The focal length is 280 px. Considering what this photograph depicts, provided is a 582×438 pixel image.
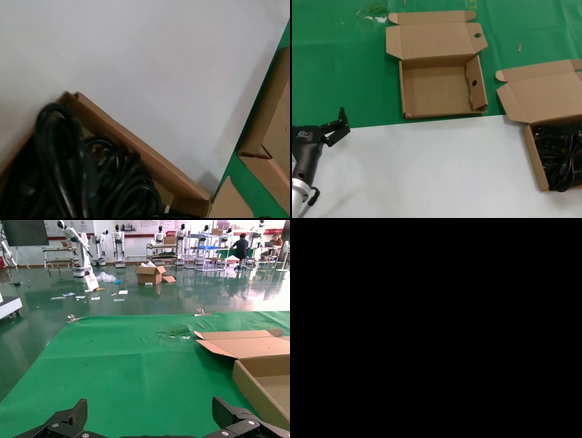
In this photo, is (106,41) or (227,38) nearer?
(106,41)

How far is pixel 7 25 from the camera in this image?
0.247 meters

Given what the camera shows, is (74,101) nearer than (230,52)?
Yes

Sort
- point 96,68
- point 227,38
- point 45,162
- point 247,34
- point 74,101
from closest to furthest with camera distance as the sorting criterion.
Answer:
1. point 45,162
2. point 74,101
3. point 96,68
4. point 227,38
5. point 247,34

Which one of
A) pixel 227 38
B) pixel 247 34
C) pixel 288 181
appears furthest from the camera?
pixel 247 34

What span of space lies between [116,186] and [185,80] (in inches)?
6.70

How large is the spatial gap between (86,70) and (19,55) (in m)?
0.065

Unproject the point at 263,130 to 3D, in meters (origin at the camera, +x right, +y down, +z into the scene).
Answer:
(0.168, 0.030, 0.396)

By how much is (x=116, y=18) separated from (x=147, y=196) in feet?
0.647

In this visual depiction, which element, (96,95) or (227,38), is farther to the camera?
(227,38)

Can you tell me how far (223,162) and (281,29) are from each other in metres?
0.298

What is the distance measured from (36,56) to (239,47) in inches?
12.33

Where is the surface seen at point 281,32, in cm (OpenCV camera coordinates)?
(25.6, -14.2, 51.7)

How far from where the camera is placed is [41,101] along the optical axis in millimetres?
258

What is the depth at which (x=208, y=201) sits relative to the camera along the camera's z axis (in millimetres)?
306

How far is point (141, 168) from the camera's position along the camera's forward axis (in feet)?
0.943

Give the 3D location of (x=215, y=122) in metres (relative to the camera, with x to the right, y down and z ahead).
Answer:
(0.097, 0.018, 0.387)

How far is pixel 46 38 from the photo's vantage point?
266 mm

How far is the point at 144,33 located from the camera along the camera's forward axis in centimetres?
33.5

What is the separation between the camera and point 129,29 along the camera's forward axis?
32.3 centimetres

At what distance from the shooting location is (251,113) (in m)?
0.444

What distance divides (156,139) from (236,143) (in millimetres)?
151

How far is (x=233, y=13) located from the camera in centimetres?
43.9
